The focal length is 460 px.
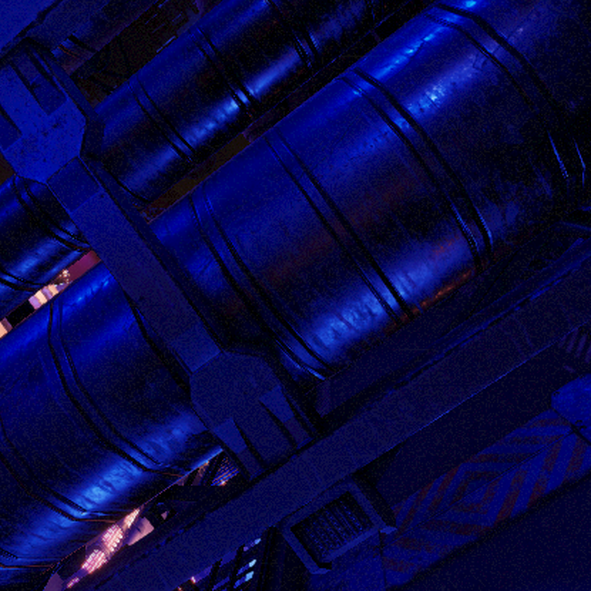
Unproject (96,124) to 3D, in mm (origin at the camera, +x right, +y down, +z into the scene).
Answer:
(-819, -706, 1822)

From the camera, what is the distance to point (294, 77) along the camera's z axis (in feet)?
9.22

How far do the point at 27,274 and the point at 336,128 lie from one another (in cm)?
233

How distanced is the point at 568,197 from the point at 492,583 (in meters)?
2.24

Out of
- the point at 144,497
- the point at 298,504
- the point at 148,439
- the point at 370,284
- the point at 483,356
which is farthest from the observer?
the point at 144,497

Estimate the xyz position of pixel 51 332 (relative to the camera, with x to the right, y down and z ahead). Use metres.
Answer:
(-1.25, 0.18, 2.35)

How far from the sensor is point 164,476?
253 cm

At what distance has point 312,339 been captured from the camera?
7.17 ft

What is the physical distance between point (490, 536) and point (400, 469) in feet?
4.38

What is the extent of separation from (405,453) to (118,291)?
339 cm

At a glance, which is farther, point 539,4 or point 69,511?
point 69,511

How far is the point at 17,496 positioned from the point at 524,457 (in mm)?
3240

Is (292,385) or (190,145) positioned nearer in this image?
(292,385)

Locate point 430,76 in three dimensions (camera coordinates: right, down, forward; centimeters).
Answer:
(59, -97, 194)

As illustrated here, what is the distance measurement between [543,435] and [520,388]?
2.61ft

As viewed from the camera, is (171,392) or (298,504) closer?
(298,504)

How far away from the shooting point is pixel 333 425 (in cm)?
190

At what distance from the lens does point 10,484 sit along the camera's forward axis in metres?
2.33

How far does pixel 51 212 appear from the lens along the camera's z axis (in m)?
2.86

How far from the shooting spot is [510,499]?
125 inches

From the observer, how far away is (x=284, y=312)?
2.09 m

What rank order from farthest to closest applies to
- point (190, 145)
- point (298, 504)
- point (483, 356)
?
1. point (190, 145)
2. point (298, 504)
3. point (483, 356)

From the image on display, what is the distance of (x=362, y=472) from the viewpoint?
2.07 metres
